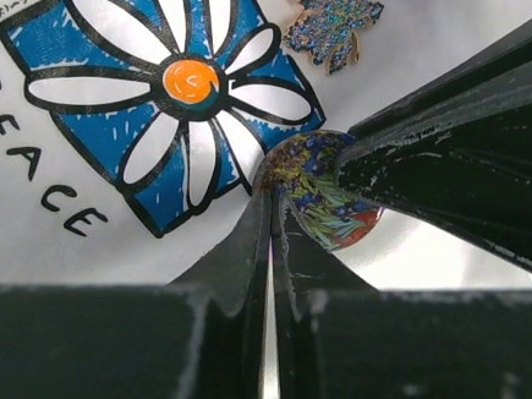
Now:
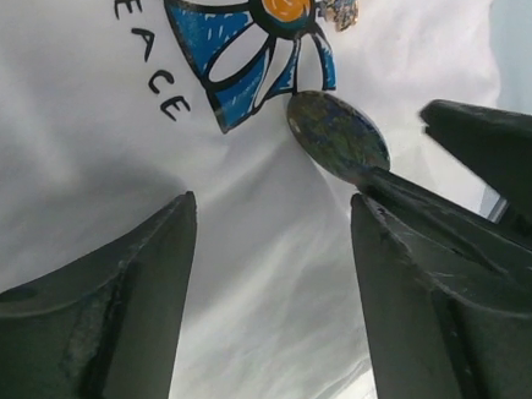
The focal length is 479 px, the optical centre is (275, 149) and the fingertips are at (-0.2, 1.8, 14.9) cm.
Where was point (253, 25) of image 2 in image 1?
[161, 114]
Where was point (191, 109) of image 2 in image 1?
[108, 220]
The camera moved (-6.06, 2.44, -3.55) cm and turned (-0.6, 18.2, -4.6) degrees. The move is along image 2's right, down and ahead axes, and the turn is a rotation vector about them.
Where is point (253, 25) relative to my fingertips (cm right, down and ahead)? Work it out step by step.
Match in image 1: (161, 114)
Lens distortion: small
Corrected for the turn = (161, 114) rotated by (0.6, -18.2, 4.6) degrees = (-15, 87)
Shift in x = -15 - 253 = -268 px
Pixels from centre = -15 - 275 = -290 px
Depth = (focal length · move right - pixels from centre · move ahead) / shift = (479 · (-6.06) - (-290) · (-3.55)) / (-268) = (-2902.74 - 1029.5) / (-268) = -3932.24 / (-268) = 14.7 cm
Right of the camera = (x - centre x) · depth / focal length = (253 - 275) · 14.7 / 479 = -0.7 cm
Down from the camera = (y - centre y) · depth / focal length = (25 - 149) · 14.7 / 479 = -3.8 cm
Offset = (right, down, depth) - fingertips = (-0.7, -3.8, 14.7) - (-0.2, 1.8, 14.9) = (-0.5, -5.6, -0.2) cm
Would the fingertips close on that exact spot? no
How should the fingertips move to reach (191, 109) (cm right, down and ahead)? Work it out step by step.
Match in image 1: (108, 220)
Lens distortion: small
Corrected for the turn = (108, 220) rotated by (0.6, -18.2, 4.6) degrees = (-97, 205)
Shift in x = -97 - 191 = -288 px
Pixels from centre = -97 - 275 = -372 px
Depth = (focal length · move right - pixels from centre · move ahead) / shift = (479 · (-6.06) - (-372) · (-3.55)) / (-288) = (-2902.74 - 1320.6) / (-288) = -4223.34 / (-288) = 14.7 cm
Right of the camera = (x - centre x) · depth / focal length = (191 - 275) · 14.7 / 479 = -2.6 cm
Down from the camera = (y - centre y) · depth / focal length = (109 - 149) · 14.7 / 479 = -1.2 cm
Offset = (right, down, depth) - fingertips = (-2.6, -1.2, 14.7) - (-0.2, 1.8, 14.9) = (-2.4, -3.0, -0.2) cm
Would the fingertips close on that exact spot? no
